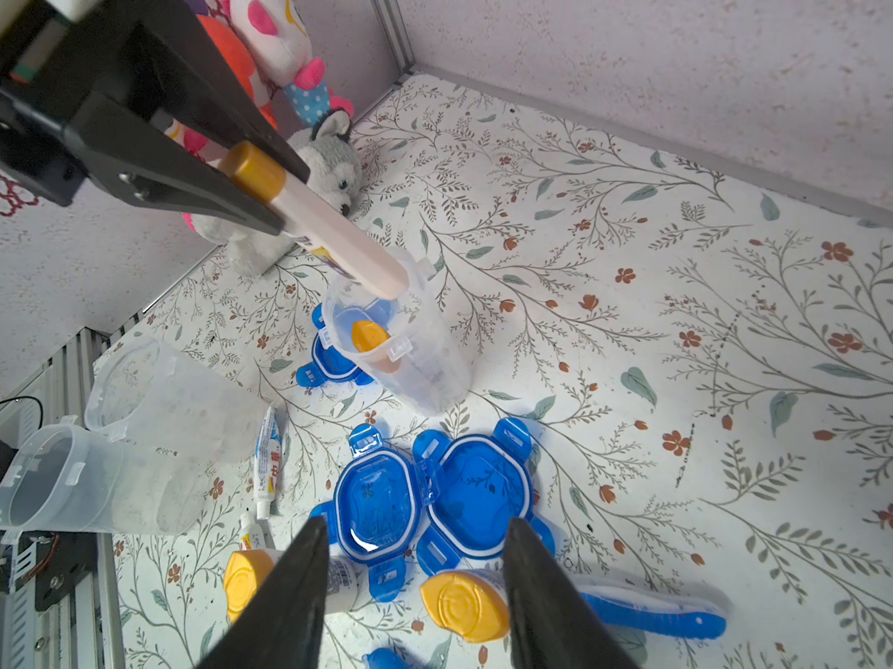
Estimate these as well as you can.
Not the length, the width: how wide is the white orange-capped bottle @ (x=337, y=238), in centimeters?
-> 2.2 centimeters.
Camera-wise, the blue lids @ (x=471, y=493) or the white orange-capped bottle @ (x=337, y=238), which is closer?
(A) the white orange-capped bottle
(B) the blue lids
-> A
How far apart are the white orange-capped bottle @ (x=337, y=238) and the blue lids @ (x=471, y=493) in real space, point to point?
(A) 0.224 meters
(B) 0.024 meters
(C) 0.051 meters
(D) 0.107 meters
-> A
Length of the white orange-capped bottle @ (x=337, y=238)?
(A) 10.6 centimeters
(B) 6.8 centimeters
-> A
